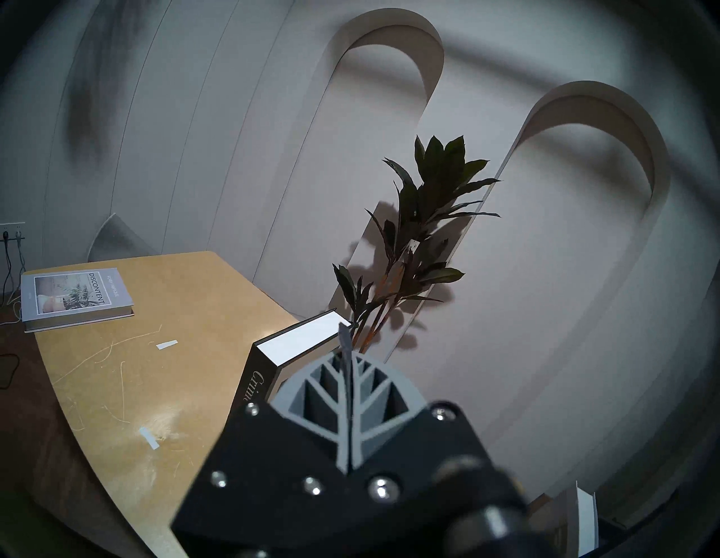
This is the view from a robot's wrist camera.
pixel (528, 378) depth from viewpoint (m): 1.5
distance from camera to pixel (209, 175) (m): 1.9
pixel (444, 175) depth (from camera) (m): 1.1
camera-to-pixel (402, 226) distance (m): 1.3
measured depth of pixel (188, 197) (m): 1.8
